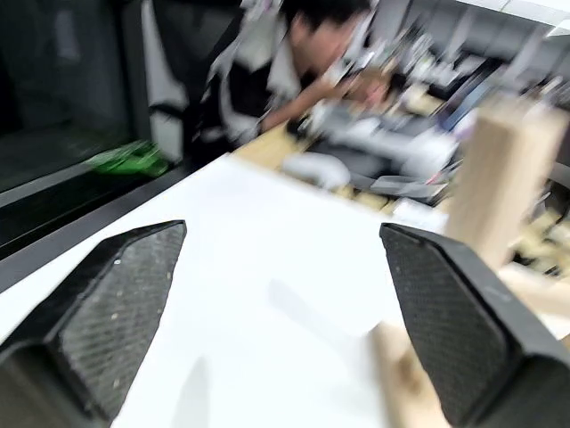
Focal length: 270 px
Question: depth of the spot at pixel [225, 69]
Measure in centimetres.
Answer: That's 87.7 centimeters.

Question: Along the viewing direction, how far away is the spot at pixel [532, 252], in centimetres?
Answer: Approximately 45.1 centimeters.

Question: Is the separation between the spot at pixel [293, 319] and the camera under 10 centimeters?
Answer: no

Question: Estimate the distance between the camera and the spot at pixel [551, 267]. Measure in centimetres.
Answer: Its depth is about 43.2 centimeters.

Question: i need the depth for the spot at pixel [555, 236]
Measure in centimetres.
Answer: Roughly 53.3 centimeters from the viewpoint.

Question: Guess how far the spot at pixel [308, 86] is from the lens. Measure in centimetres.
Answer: Around 84.2 centimeters.

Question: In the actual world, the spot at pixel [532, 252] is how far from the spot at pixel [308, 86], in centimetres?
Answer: They're about 69.9 centimeters apart.

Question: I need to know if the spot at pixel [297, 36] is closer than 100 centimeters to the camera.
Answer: yes

